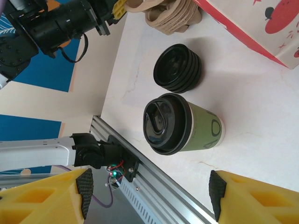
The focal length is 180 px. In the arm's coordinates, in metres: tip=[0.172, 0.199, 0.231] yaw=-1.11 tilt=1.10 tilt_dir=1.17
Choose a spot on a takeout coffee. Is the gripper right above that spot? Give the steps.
Takeout coffee: pixel (187, 126)
Spot straight below the gripper: (293, 170)
Error right in the image ≈ -0.073 m
Error up in the image ≈ 0.052 m
Image right, in the arm's axes = (cos(yaw), sin(yaw)) = (cos(-1.11), sin(-1.11)) = (0.445, -0.896)
Image up, in the arm's axes = (-sin(yaw), cos(yaw)) = (0.896, 0.445)
Move = error right × image right + error up × image up = -0.073 × (0.445, -0.896) + 0.052 × (0.896, 0.445) = (0.014, 0.089) m
Goal = tip + move = (0.172, 0.199) + (0.014, 0.089) = (0.186, 0.288) m
Length of the move = √(0.014² + 0.089²) = 0.090 m
Lined up (within 0.02 m)? 0.090 ≥ 0.02, so no
